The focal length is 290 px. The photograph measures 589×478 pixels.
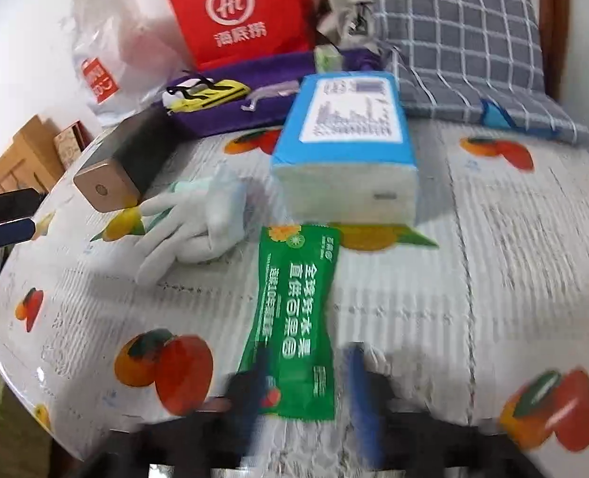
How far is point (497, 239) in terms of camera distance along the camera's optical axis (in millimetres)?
169

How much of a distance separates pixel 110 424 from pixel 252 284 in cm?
14.3

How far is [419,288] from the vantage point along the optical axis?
0.16m

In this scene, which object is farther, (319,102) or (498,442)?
(319,102)

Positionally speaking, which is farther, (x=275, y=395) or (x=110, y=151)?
(x=110, y=151)

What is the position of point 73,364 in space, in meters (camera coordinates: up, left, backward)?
(-0.096, 0.187, -0.173)

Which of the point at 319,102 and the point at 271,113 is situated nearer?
the point at 319,102

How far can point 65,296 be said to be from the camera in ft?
0.74

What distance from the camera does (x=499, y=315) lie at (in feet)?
0.44

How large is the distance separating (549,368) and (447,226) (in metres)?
0.12

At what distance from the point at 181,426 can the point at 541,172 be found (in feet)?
1.08

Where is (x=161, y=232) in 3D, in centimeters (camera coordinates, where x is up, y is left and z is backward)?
(0.7, 10.5, -21.4)

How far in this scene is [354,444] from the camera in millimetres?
113

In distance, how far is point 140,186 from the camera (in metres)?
0.29

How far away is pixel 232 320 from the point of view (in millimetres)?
173

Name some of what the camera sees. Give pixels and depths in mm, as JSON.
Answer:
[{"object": "flat green packet", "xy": [299, 309], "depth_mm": 161}, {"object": "tissue pack", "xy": [346, 144], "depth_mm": 169}, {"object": "gloves", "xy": [190, 224], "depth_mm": 207}]

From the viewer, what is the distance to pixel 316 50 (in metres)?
0.36

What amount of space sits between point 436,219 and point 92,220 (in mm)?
369
